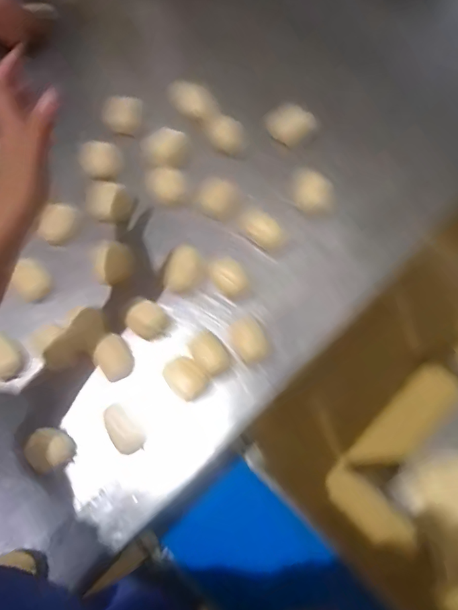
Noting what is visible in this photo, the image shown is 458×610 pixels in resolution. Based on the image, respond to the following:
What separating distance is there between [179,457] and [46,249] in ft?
1.15

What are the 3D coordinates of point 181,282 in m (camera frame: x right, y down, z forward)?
(-0.066, -0.031, 0.625)

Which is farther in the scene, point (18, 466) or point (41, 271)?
point (41, 271)

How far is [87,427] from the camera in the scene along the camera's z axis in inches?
22.90

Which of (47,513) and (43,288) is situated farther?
(43,288)

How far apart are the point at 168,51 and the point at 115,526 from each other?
0.88 metres

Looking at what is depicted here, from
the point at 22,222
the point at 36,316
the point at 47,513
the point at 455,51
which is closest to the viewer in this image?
the point at 22,222

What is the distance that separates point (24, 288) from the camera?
628 millimetres

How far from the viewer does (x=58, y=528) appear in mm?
532

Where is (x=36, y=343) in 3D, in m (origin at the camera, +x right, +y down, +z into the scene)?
(-0.255, 0.050, 0.604)

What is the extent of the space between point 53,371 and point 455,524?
490 millimetres

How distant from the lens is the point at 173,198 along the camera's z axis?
66.8 centimetres

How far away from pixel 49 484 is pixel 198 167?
47.2 cm

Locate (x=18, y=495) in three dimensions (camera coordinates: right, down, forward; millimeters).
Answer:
(-253, 228, 548)

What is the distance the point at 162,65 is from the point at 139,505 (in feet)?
2.77

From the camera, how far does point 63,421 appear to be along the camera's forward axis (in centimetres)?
57.8

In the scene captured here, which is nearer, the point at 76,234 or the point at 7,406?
the point at 7,406

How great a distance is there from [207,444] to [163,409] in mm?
74

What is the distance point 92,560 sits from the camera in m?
0.52

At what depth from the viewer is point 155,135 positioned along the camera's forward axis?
684mm

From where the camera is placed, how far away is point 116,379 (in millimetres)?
602

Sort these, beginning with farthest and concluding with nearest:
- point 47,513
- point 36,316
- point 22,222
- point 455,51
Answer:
point 455,51 > point 36,316 > point 47,513 > point 22,222

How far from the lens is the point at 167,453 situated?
1.903 feet
